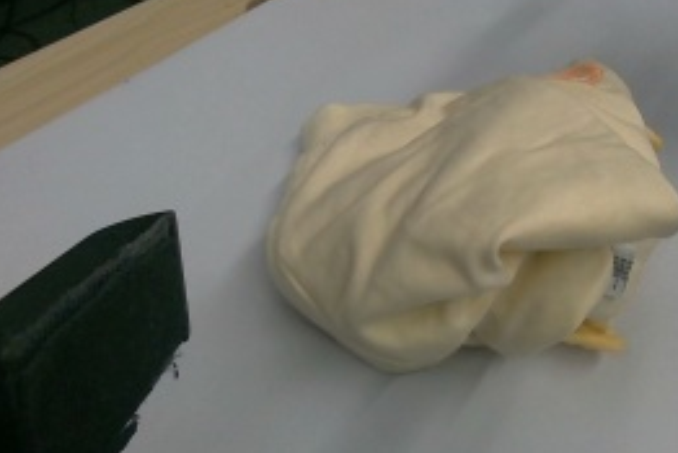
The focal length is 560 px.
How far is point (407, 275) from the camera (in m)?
0.171
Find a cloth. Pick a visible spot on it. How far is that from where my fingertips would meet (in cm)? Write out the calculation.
Where the fingertips would meet: pixel (459, 226), depth ≈ 11.2 cm
Cloth: pixel (469, 226), depth ≈ 16.3 cm
Ahead = object depth - fingertip depth = 16.3 - 11.2 = 5.1 cm
Right of the fingertips ≈ 0.8 cm
Down from the fingertips ≈ 0.3 cm
Straight-line distance = √(ahead² + right² + down²) = √(5.1² + 0.8² + 0.3²) = 5.2 cm
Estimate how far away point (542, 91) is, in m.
0.209
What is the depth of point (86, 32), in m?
0.405
